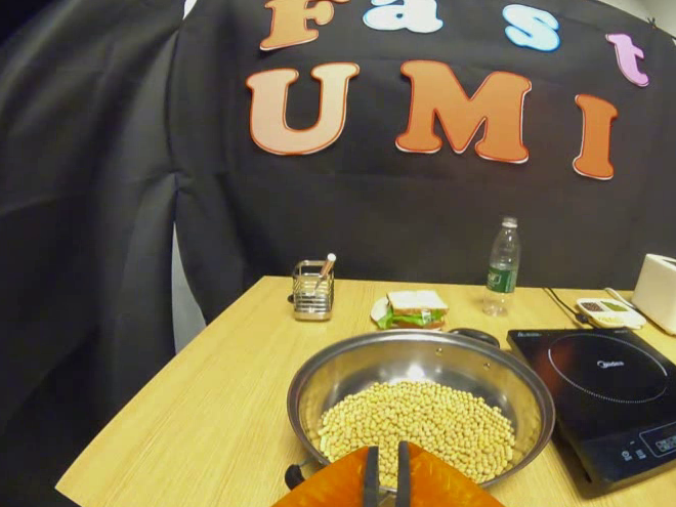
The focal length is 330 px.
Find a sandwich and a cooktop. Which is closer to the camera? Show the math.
Sandwich: at (413, 309), depth ≈ 58.1 cm
Cooktop: at (641, 415), depth ≈ 26.7 cm
Compare the depths: 26.7 < 58.1
Answer: cooktop
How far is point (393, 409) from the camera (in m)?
0.338
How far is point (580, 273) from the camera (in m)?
0.836
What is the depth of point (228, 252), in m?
0.915
